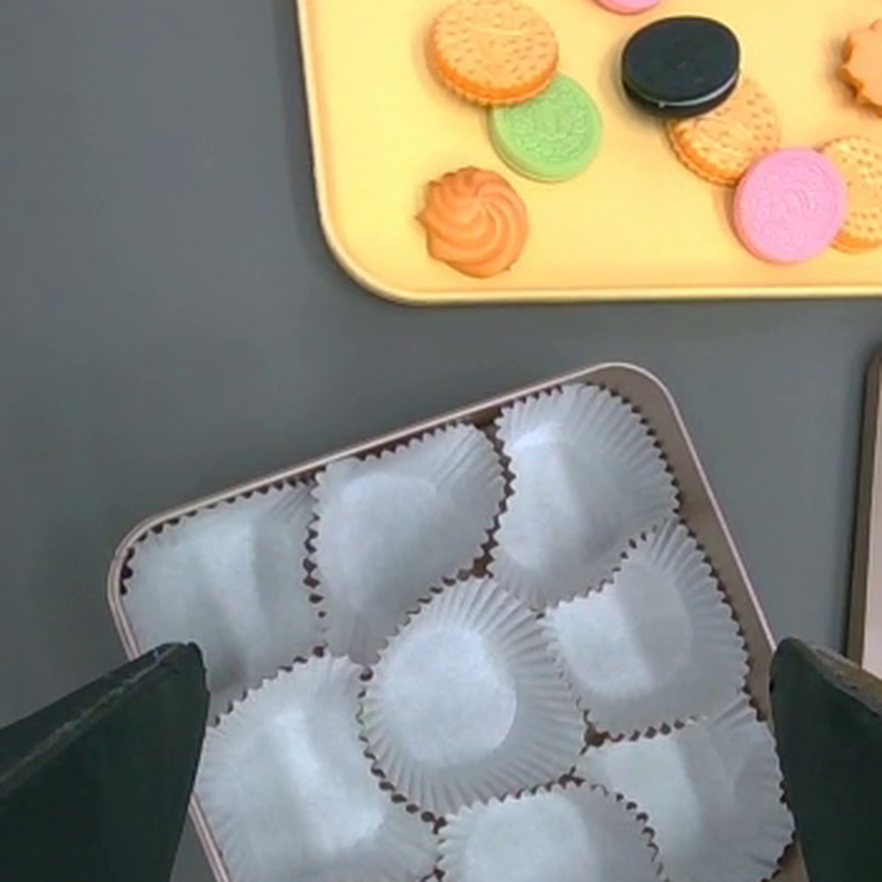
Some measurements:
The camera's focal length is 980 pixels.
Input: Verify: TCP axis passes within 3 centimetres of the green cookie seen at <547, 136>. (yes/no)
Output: no
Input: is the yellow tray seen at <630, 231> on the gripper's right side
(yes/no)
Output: yes
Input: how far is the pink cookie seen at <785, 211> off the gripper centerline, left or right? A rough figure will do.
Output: The arm's lateral step to align the jaws with the pink cookie seen at <785, 211> is 12 centimetres to the right.
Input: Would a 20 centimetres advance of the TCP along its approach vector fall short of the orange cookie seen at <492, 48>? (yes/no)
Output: yes
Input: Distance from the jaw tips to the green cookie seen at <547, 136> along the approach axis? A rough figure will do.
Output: Measured along the approach axis, the fingertips are short of the green cookie seen at <547, 136> by 27 centimetres.
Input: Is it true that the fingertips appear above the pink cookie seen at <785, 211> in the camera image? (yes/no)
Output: No.
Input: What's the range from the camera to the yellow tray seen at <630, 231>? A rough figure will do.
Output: From the viewpoint of this photo, the yellow tray seen at <630, 231> is 38 centimetres away.
